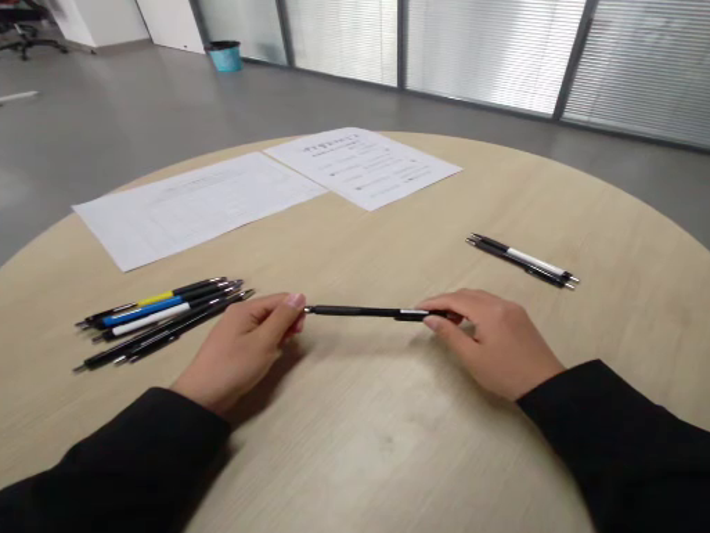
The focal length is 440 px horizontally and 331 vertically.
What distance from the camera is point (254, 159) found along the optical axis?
76.5 cm

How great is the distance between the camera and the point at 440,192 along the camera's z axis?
65.9 centimetres

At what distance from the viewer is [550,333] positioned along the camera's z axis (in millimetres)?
465

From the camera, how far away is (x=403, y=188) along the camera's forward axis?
0.667m

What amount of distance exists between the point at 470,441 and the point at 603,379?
0.124m

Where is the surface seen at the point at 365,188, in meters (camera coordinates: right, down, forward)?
(0.017, -0.163, 0.675)

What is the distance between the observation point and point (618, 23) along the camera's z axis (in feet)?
9.551

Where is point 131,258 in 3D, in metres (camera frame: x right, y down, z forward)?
(-0.269, -0.019, 0.574)

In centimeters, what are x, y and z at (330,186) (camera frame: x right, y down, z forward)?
(-3.9, -16.9, 68.4)

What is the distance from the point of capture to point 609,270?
51.5 cm

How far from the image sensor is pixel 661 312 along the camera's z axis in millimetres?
471

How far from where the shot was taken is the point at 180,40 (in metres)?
4.012

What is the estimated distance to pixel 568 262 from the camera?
20.87 inches

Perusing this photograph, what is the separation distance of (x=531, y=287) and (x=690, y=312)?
0.526ft

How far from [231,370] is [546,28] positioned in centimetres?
581.5

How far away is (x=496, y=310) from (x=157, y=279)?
38.7 cm
